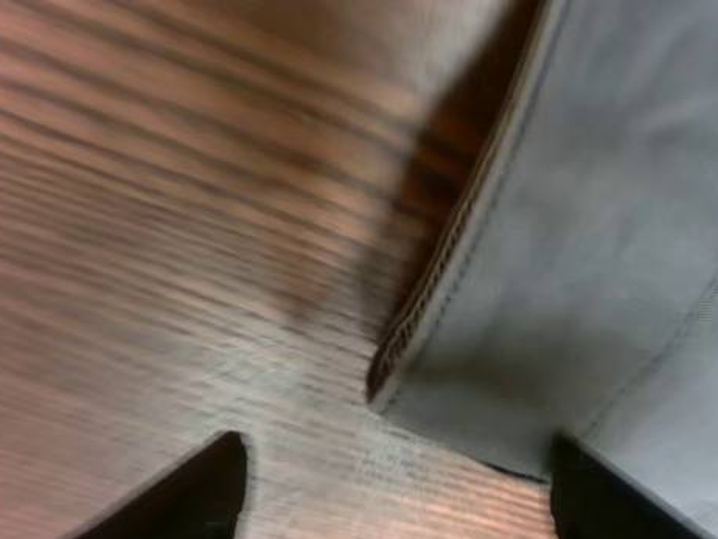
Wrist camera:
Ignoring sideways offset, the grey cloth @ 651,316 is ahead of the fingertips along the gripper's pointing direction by 4.0 centimeters.
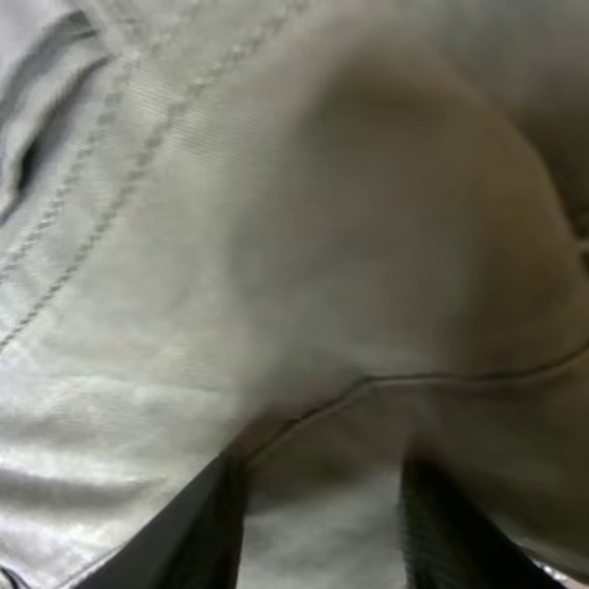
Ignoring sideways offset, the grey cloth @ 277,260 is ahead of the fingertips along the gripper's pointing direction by 1.5 centimeters.
